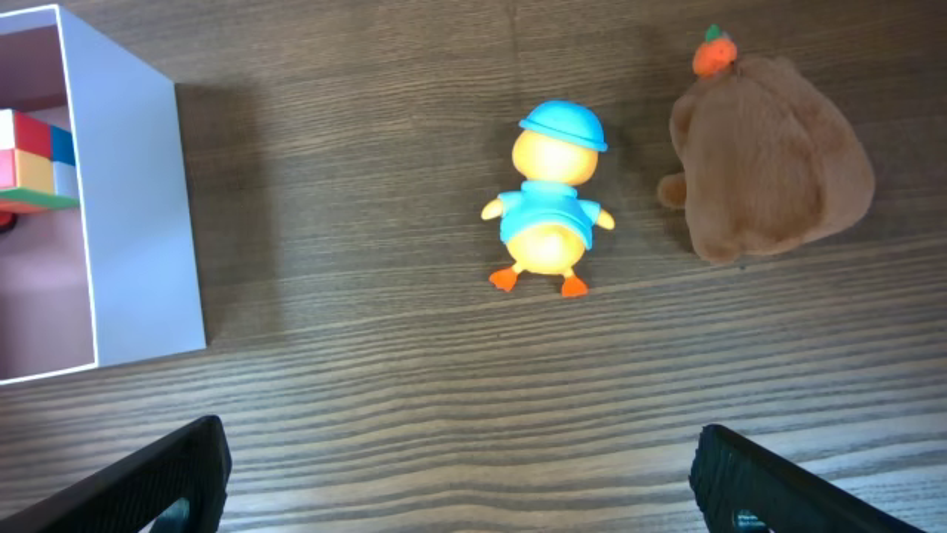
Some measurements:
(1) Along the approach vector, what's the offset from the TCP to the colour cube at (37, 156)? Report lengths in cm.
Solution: About 22.5 cm.
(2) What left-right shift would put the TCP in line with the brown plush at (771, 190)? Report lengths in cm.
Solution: 15.1 cm right.
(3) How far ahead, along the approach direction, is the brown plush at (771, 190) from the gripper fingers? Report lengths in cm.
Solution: About 16.2 cm.
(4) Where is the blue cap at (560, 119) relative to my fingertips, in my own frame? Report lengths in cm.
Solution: 5.0 cm right; 3.3 cm up; 21.1 cm forward.
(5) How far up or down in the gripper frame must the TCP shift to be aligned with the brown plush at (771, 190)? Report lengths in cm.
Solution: 0.6 cm up.
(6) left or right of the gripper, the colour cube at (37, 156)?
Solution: Left.
